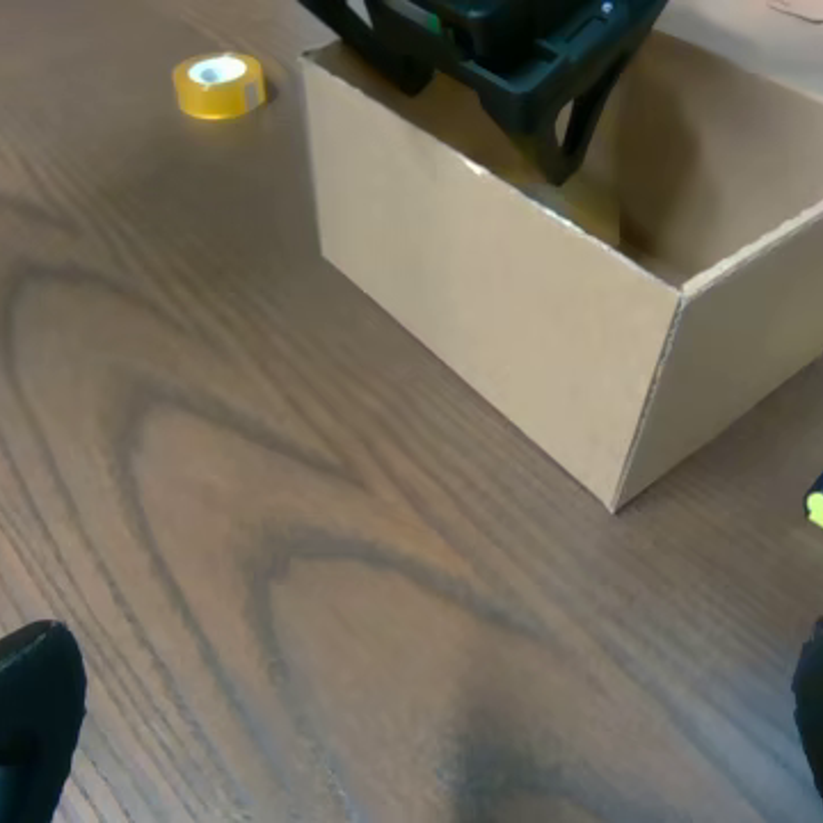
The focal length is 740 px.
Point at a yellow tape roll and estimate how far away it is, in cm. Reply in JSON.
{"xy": [216, 78], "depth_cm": 45.2}
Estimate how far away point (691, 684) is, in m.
0.224
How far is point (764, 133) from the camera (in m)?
0.293
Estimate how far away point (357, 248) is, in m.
0.324
